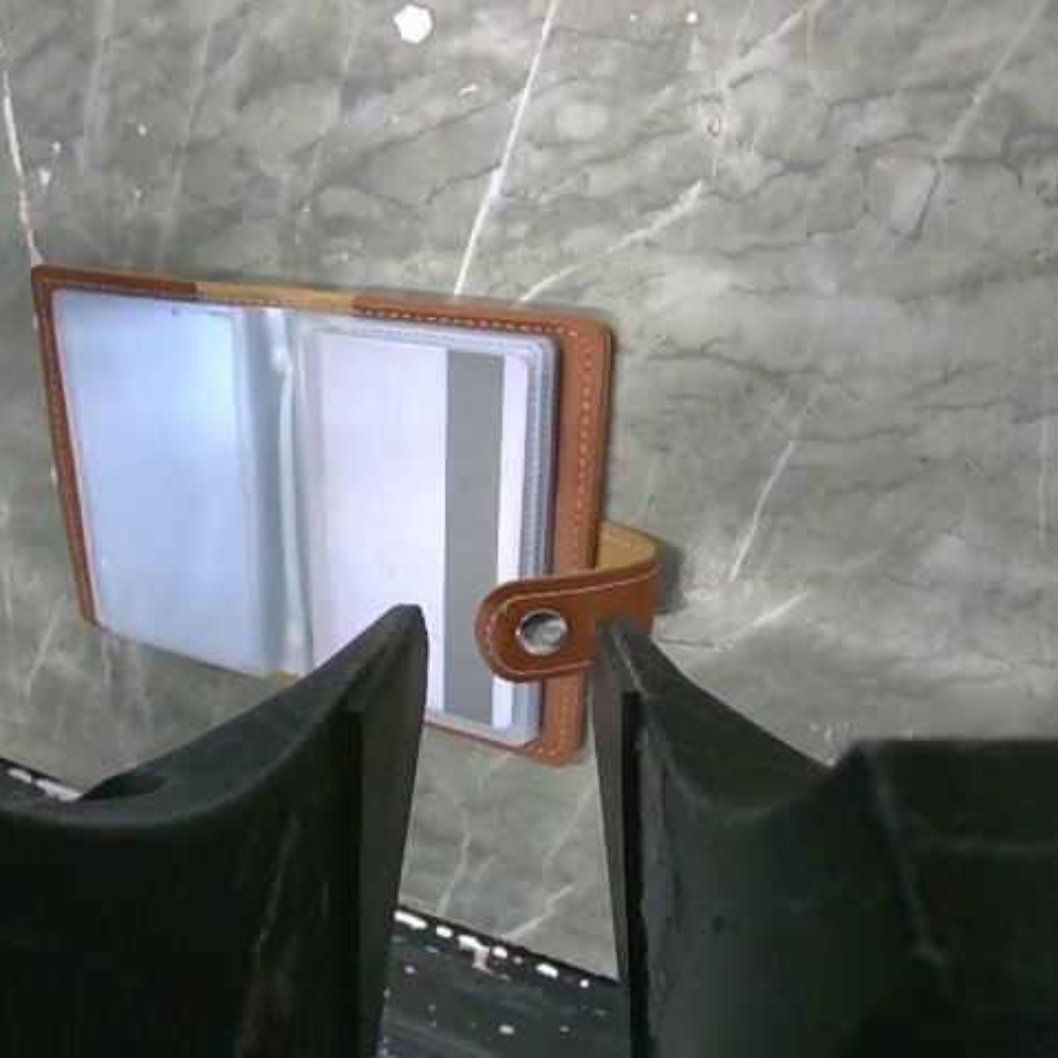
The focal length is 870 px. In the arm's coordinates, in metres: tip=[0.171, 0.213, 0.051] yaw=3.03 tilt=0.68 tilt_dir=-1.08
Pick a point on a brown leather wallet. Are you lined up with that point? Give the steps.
Brown leather wallet: pixel (596, 583)
Spot straight below the gripper: (559, 587)
Error right in the picture ≈ 0.005 m
Error up in the picture ≈ 0.000 m
Picture right, in the arm's axes = (cos(yaw), sin(yaw)) = (cos(3.03), sin(3.03)) = (-0.994, 0.111)
Picture up, in the arm's axes = (-sin(yaw), cos(yaw)) = (-0.111, -0.994)
Move = error right · picture right + error up · picture up = 0.005 · (-0.994, 0.111) + 0.000 · (-0.111, -0.994) = (-0.005, 0.001) m
Target = tip + move = (0.171, 0.213) + (-0.005, 0.001) = (0.166, 0.214) m
Distance to move = √((-0.005)² + 0.001²) = 0.005 m
Lined up (within 0.02 m)? 0.005 < 0.02, so yes
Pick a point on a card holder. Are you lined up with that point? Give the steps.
Card holder: pixel (287, 461)
Spot straight below the gripper: (559, 587)
Error right in the picture ≈ -0.078 m
Error up in the picture ≈ 0.010 m
Picture right, in the arm's axes = (cos(yaw), sin(yaw)) = (cos(3.03), sin(3.03)) = (-0.994, 0.111)
Picture up, in the arm's axes = (-sin(yaw), cos(yaw)) = (-0.111, -0.994)
Move = error right · picture right + error up · picture up = -0.078 · (-0.994, 0.111) + 0.010 · (-0.111, -0.994) = (0.076, -0.019) m
Target = tip + move = (0.171, 0.213) + (0.076, -0.019) = (0.247, 0.194) m
Distance to move = √(0.076² + (-0.019)²) = 0.078 m
Lined up (within 0.02 m)? 0.078 ≥ 0.02, so no
